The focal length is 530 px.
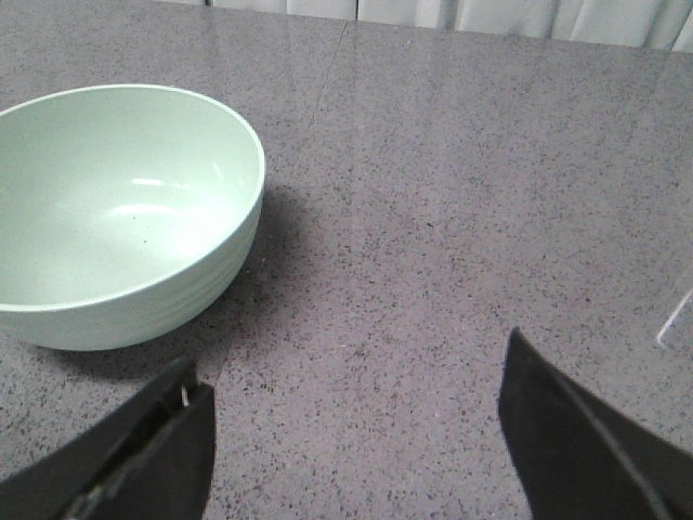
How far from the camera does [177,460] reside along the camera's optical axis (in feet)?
0.313

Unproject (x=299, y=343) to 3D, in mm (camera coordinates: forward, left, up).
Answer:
(345, 28, -62)

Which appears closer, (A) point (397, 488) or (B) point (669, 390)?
(A) point (397, 488)

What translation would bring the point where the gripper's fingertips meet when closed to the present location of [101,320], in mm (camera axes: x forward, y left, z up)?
(141, 119, -3)

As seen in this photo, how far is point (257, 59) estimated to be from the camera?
60.3 cm

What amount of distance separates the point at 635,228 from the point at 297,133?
0.985 feet

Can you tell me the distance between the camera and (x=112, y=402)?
31.4 cm

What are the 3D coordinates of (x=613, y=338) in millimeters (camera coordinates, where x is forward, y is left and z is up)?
(354, -178, -60)

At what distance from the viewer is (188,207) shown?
40.6cm

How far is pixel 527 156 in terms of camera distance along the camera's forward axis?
1.604ft

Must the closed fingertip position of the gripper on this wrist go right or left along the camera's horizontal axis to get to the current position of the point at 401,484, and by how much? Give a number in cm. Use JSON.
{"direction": "right", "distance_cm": 2.8}

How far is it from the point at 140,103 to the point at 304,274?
0.167 metres

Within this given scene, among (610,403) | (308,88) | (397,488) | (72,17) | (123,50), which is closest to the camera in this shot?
(397,488)

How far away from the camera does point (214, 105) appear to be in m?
0.360

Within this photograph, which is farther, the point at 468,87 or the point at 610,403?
the point at 468,87

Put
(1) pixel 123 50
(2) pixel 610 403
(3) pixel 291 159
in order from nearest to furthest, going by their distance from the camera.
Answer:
(2) pixel 610 403 → (3) pixel 291 159 → (1) pixel 123 50

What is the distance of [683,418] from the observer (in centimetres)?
31.6

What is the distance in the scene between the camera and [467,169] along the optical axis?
0.473 meters

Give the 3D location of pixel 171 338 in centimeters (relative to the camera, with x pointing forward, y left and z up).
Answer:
(34.5, 11.0, -5.9)

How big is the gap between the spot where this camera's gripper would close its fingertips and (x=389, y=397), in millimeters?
214

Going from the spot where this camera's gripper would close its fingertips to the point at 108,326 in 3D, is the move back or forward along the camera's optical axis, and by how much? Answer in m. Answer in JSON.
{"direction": "forward", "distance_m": 0.149}

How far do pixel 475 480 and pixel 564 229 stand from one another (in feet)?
0.722

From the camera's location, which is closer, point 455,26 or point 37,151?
point 37,151

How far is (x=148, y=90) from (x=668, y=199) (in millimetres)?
421

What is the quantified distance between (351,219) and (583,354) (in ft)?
0.628

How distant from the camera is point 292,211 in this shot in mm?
430

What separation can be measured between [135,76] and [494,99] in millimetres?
378
